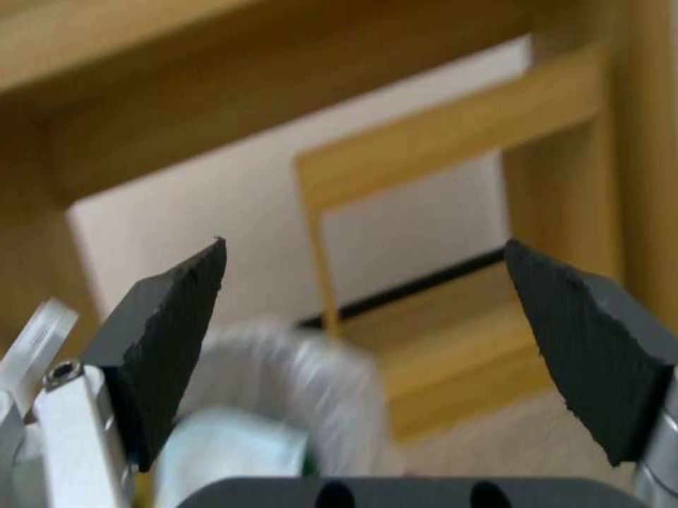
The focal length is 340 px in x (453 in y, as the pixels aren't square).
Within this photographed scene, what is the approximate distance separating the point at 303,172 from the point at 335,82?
1.216 ft

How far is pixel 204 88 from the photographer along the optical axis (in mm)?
879

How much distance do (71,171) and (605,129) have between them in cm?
124.7

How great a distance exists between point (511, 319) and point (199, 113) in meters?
0.869

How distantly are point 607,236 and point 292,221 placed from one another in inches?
35.97

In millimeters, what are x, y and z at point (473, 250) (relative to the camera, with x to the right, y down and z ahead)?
(516, -10, 1311)

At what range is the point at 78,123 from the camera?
88.1 centimetres

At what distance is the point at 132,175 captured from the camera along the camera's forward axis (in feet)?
2.976

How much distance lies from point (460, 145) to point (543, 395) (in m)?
0.436

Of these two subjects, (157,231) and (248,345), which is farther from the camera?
(157,231)

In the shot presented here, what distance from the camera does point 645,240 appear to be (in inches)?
27.10

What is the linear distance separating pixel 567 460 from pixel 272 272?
3.178 ft

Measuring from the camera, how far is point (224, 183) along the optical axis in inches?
48.06

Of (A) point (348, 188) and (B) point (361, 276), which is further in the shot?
(B) point (361, 276)

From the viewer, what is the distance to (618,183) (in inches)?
28.61

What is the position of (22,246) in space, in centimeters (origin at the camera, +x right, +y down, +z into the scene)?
(-73.6, -1.4, 79.3)

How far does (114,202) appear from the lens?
121.3 cm

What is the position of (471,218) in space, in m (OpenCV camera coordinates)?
(0.499, -0.102, 1.288)

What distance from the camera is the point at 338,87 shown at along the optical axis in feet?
2.945

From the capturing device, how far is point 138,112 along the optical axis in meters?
0.882

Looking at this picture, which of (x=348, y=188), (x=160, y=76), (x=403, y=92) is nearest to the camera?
(x=348, y=188)

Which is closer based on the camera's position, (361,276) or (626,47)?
(626,47)

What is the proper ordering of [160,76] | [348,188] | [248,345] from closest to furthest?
1. [248,345]
2. [348,188]
3. [160,76]
